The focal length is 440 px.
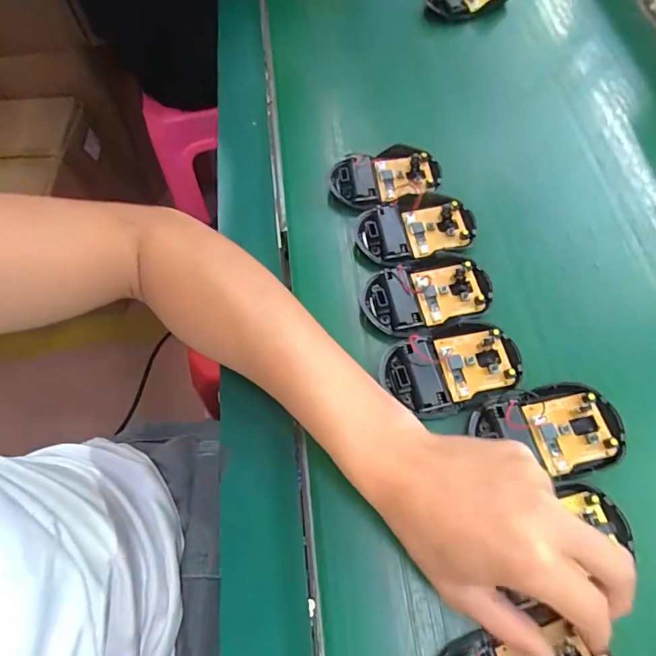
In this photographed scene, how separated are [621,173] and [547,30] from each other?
23.8cm

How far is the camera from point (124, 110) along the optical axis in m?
1.113

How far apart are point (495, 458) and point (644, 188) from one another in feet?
0.997

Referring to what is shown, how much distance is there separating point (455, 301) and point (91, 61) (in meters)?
1.103

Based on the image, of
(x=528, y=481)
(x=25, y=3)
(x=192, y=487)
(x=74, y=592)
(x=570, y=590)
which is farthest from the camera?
(x=25, y=3)

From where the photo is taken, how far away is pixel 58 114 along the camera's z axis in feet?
3.700

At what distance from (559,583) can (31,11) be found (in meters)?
1.318

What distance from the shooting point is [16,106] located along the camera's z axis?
1117 millimetres

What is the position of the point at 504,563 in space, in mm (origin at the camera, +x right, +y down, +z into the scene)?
(77, 102, 192)

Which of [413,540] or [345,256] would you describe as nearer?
[413,540]

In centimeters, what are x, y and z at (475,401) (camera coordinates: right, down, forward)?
(9.9, 4.9, 29.7)

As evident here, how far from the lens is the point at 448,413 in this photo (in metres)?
0.298

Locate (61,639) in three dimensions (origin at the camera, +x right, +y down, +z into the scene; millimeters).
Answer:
(-165, 192, 274)

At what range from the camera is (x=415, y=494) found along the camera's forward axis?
0.218 meters

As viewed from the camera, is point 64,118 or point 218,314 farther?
point 64,118

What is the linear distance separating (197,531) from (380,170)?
14.69 inches

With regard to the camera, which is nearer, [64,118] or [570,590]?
[570,590]

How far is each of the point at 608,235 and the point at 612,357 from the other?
0.102 m

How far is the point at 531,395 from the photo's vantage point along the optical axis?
0.297 meters

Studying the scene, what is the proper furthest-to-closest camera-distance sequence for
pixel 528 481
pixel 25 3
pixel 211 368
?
pixel 25 3 > pixel 211 368 > pixel 528 481

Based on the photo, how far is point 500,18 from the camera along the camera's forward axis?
1.664ft

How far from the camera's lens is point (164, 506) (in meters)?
0.428

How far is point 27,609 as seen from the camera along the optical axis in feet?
0.811
